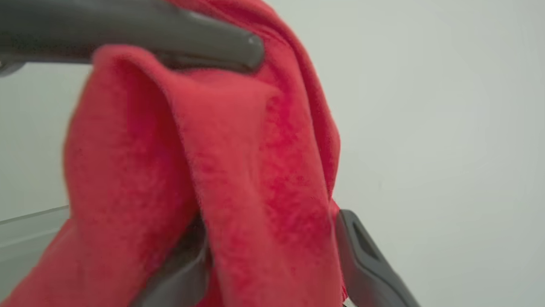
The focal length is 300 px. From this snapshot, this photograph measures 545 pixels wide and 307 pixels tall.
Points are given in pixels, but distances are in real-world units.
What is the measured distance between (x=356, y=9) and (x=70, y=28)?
60.3 cm

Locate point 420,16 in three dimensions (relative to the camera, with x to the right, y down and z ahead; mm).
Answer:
(249, -231, 520)

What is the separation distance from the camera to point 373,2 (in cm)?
56.5

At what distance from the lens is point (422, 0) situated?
516 millimetres

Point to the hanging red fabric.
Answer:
(256, 187)

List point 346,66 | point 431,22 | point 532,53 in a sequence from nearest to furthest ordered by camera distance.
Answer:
point 532,53 → point 431,22 → point 346,66

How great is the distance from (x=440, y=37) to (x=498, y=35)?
8.2 cm

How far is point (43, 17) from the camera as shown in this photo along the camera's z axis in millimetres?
62

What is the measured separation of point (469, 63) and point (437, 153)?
0.491ft

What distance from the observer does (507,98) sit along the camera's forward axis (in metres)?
0.450

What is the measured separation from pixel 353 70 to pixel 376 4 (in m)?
0.116

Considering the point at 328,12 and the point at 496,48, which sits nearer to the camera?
the point at 496,48

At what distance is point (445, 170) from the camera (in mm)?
510

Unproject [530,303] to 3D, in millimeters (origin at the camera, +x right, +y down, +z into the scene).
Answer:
(435, 246, 432)

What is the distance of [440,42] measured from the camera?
19.85 inches

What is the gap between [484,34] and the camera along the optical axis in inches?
18.37

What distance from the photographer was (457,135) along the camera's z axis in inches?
19.48

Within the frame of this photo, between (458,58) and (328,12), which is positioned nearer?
(458,58)
